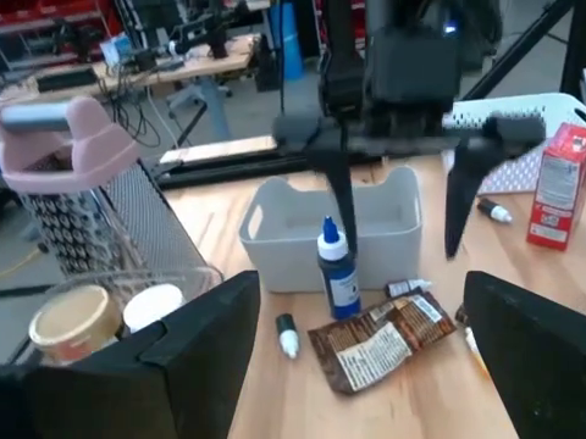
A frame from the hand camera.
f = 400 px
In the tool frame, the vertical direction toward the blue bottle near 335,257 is down.
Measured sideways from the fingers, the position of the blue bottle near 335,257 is 6 millimeters left.
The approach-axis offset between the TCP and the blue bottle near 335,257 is 232 millimeters.
